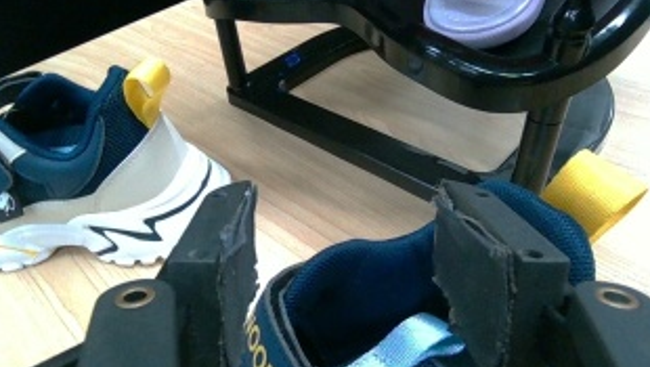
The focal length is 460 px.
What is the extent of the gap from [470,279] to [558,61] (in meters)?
0.14

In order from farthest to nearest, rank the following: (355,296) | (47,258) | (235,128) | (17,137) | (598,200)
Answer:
(235,128) → (47,258) → (17,137) → (355,296) → (598,200)

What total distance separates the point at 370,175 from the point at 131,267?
163mm

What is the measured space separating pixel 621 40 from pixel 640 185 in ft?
0.30

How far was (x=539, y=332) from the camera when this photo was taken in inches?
2.96

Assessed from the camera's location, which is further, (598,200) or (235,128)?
(235,128)

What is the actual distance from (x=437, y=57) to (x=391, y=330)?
124mm

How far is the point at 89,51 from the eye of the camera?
0.51m

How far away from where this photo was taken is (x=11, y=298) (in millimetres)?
257

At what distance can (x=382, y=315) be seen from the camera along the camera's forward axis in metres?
0.17

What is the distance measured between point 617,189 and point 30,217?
0.28 metres

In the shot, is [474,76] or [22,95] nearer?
[474,76]

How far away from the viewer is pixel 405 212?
28.2cm

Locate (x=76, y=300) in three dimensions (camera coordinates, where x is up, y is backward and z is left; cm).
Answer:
(-6.7, -25.2, 14.2)

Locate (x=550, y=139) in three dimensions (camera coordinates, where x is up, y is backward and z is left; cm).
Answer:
(2.1, -21.8, -10.6)

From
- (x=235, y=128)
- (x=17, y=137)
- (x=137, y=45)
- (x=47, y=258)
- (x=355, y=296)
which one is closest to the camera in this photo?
(x=355, y=296)

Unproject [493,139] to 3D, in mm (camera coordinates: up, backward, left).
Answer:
(31, -327, -119)

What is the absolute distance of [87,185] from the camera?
23.9 centimetres

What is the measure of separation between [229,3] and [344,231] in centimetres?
16.5

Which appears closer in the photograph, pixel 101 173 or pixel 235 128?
pixel 101 173

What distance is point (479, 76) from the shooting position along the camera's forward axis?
0.20 metres

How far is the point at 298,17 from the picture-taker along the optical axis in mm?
279

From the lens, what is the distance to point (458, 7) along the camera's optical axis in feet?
0.71
